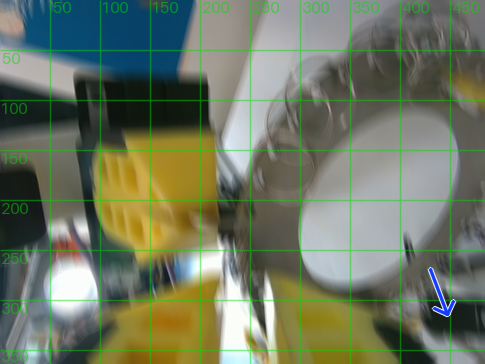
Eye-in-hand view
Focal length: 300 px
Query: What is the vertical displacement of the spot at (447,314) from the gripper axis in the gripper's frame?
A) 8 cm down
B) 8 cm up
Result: A
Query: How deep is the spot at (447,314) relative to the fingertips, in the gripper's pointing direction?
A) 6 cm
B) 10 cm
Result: A
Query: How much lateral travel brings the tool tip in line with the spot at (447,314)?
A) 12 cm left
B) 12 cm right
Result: B
